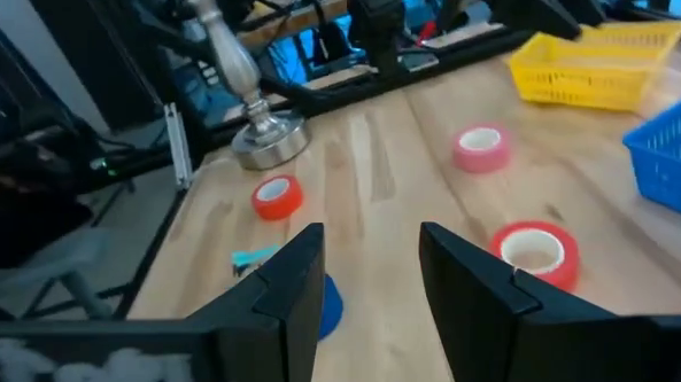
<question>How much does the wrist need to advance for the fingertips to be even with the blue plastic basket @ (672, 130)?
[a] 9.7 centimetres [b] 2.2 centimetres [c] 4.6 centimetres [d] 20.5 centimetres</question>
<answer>d</answer>
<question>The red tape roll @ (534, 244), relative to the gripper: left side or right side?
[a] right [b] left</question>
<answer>a</answer>
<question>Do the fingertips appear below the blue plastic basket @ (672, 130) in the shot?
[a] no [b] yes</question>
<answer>b</answer>
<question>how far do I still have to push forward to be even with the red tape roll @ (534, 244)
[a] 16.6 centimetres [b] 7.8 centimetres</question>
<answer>a</answer>
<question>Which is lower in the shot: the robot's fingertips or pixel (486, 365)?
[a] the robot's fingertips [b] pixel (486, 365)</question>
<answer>b</answer>
